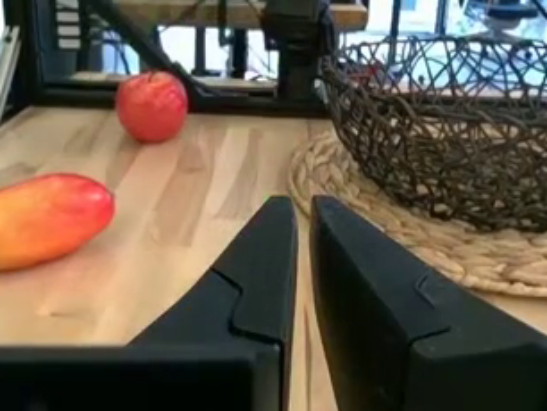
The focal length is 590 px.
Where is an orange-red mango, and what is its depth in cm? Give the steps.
Position in the image: (34, 220)
Opposite edges: (17, 185), (42, 261)
Size in the image = √((42 - 17)² + (261 - 185)²) = 80 px
True size ≈ 5.7 cm
Depth = focal length × true size / size in the image = 590 × 5.7 / 80 = 42.0 cm
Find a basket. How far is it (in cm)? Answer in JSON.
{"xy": [510, 133], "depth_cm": 41.6}
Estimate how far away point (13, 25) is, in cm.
72.7
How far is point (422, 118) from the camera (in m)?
0.437
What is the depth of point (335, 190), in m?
0.539
